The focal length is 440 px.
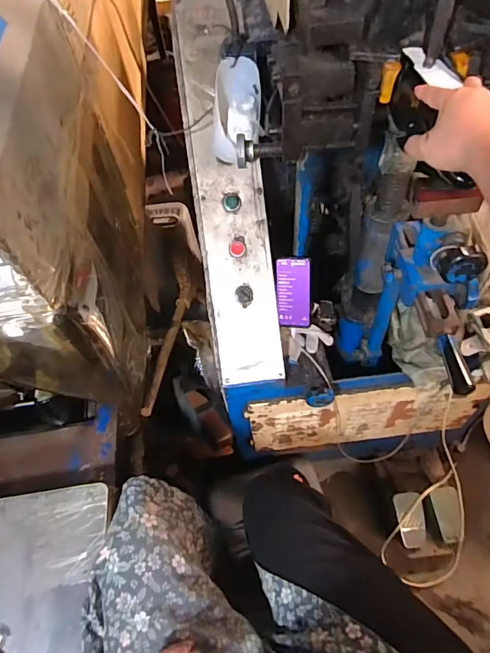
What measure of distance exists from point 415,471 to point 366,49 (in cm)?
112.4

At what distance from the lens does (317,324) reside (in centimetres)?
98.3

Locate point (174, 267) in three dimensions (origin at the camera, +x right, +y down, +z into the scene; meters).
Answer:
(-0.228, -0.190, 1.417)

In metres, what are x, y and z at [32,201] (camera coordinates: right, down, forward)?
(-0.239, -0.140, 0.494)

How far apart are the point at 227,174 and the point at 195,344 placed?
566 millimetres

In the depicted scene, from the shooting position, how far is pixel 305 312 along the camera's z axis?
3.041ft

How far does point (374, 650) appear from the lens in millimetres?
496

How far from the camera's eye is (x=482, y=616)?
116.6cm

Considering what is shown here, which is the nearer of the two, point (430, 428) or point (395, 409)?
point (395, 409)

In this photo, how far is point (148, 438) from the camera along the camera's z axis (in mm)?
1238

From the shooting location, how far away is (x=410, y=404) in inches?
40.81

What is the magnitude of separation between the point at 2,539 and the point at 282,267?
2.142ft

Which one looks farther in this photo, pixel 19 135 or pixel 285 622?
pixel 285 622

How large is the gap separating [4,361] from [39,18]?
57.4 centimetres

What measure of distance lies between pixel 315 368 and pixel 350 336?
163 millimetres

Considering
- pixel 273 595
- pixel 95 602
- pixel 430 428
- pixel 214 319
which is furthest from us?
pixel 430 428

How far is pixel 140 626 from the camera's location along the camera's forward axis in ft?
1.66

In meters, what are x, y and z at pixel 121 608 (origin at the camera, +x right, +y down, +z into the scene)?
(-0.146, 0.334, 0.519)

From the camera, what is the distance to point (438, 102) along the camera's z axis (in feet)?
1.50

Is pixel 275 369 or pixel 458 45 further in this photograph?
pixel 275 369

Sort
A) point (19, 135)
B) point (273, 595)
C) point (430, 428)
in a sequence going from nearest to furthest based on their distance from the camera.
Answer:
1. point (19, 135)
2. point (273, 595)
3. point (430, 428)

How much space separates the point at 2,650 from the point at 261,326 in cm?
61.8

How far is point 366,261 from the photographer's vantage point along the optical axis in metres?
0.84
